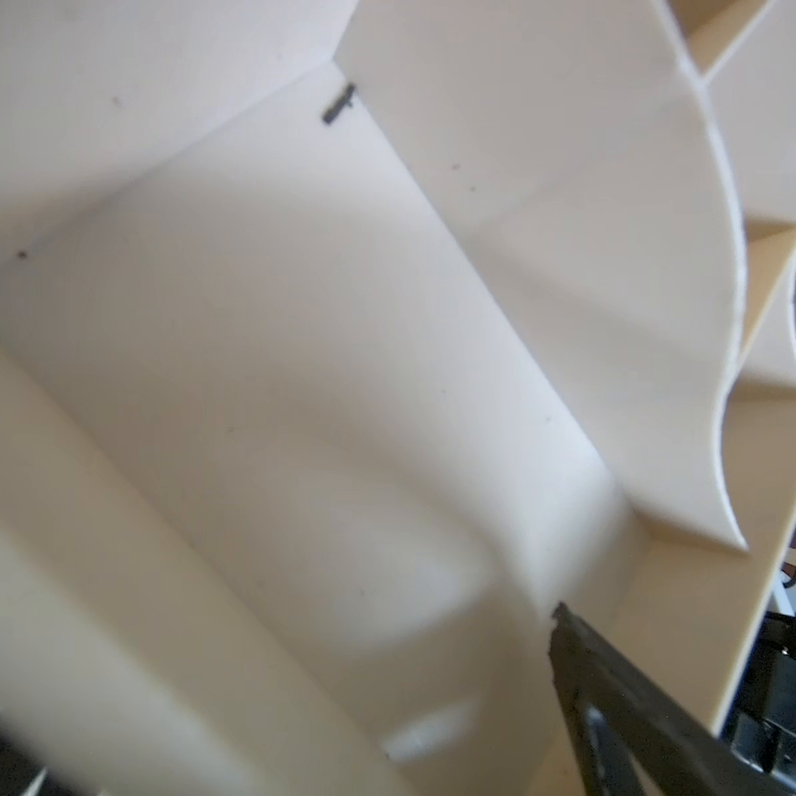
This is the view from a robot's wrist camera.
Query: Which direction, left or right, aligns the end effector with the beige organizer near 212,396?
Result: Left.
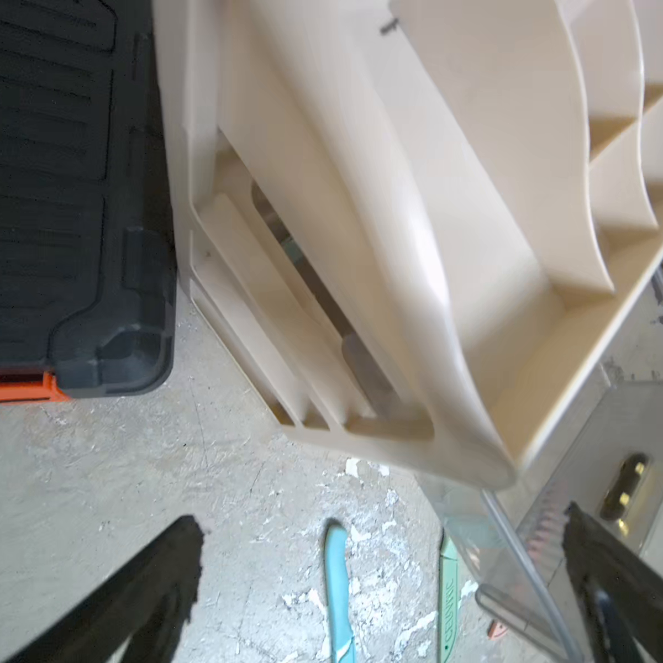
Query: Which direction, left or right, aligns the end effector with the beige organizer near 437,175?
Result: Right.
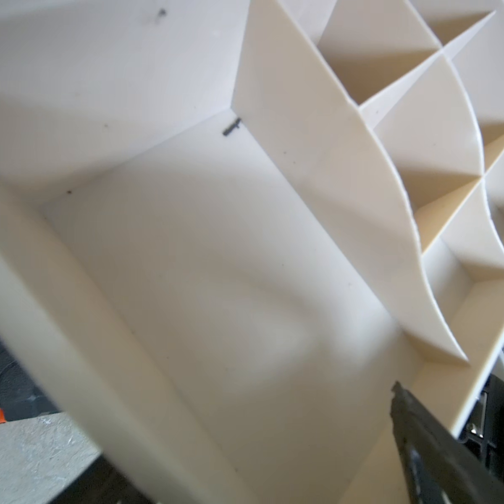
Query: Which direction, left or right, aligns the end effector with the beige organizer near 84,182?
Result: Left.
